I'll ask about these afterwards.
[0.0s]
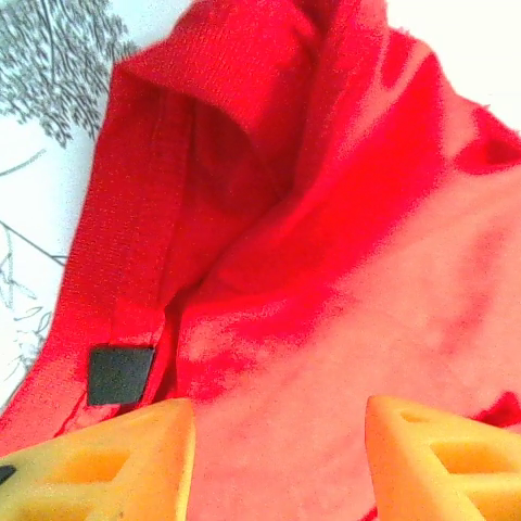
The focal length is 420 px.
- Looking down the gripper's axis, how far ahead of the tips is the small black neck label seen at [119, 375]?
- Roughly 0.021 meters.
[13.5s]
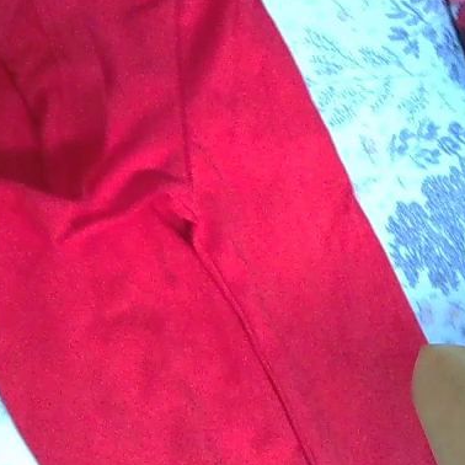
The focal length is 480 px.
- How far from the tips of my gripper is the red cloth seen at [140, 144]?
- Roughly 0.157 meters.
